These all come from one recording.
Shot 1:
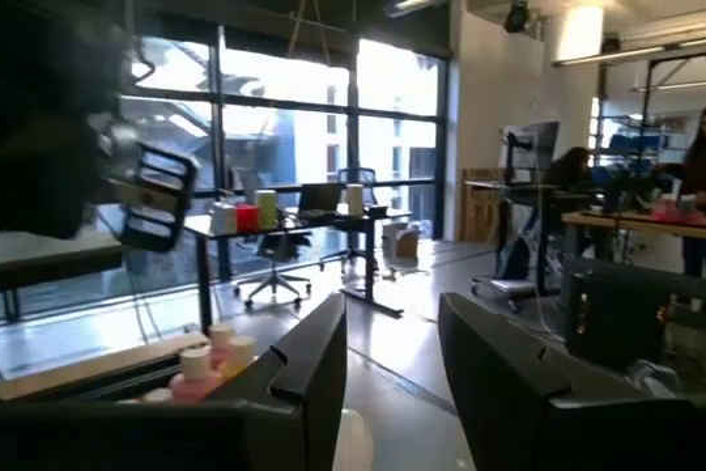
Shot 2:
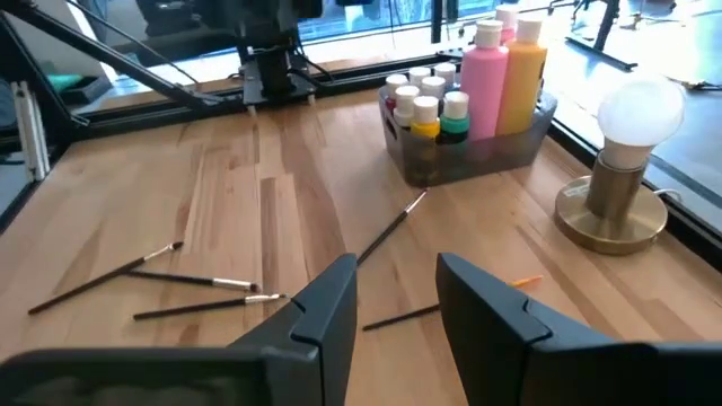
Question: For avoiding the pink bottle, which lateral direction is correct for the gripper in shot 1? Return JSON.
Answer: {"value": "right"}

